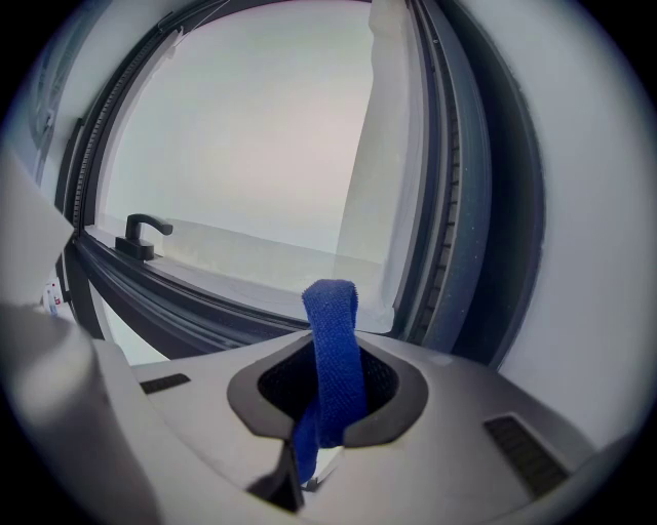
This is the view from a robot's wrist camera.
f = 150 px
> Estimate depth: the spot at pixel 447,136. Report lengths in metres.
approx. 0.080 m
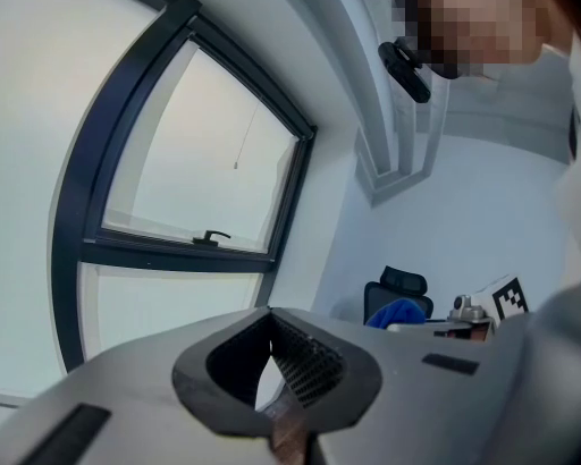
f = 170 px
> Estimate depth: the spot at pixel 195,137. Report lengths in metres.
approx. 0.513 m
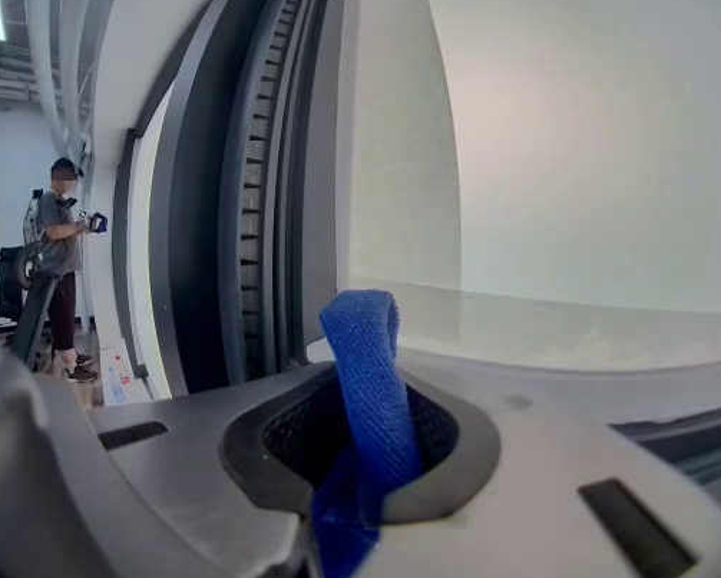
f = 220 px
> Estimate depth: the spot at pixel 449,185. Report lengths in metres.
approx. 0.123 m
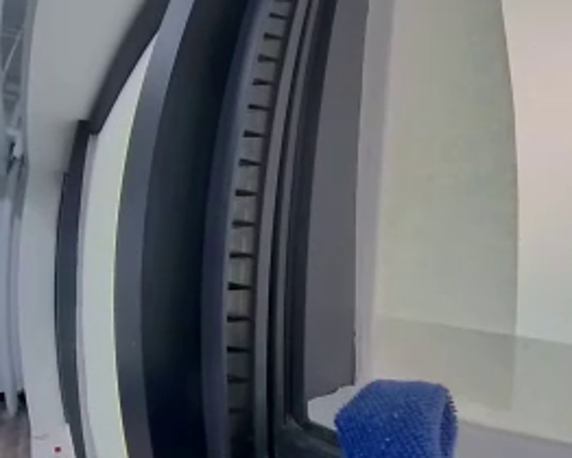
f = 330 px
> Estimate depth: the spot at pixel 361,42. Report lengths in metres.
approx. 0.202 m
